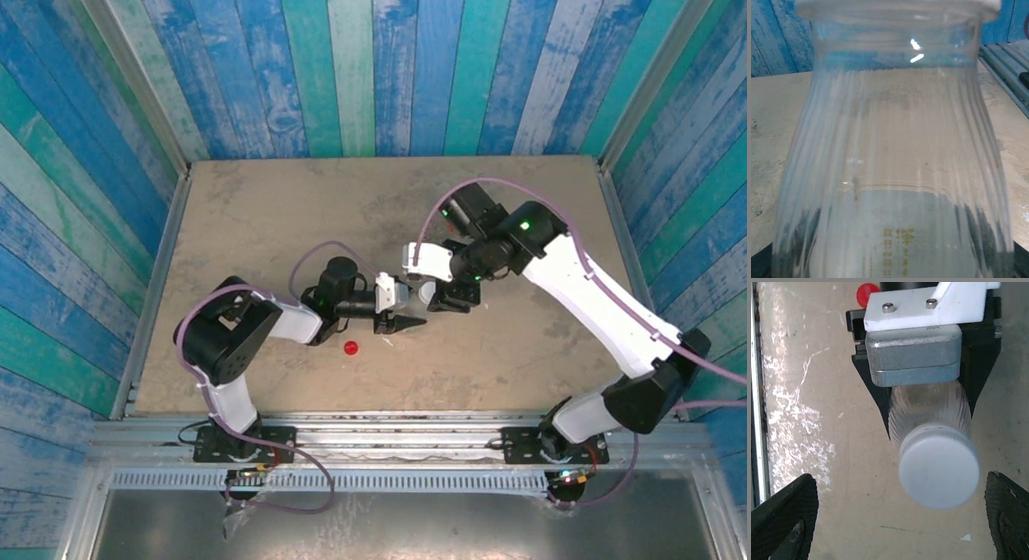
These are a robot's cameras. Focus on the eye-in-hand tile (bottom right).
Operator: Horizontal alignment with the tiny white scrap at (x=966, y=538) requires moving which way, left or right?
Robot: Hmm, right.
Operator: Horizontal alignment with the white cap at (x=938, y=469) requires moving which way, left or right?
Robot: Hmm, right.
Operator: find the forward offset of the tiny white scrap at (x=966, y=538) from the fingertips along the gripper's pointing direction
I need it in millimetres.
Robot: Something like 143mm.
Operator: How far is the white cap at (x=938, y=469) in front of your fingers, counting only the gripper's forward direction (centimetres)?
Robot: Approximately 2.5cm.
